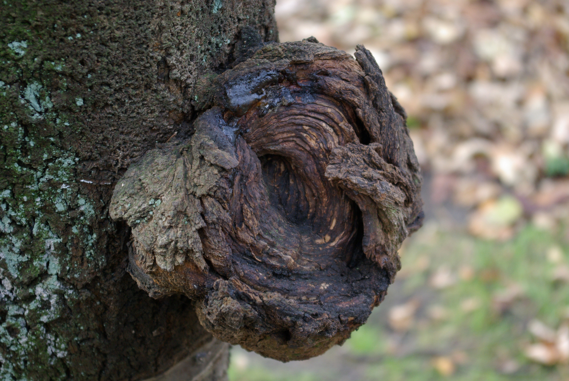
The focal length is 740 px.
Prompt: Width of the knot in wood please. Tell me briefly.
Response: 20.0 centimetres or so.

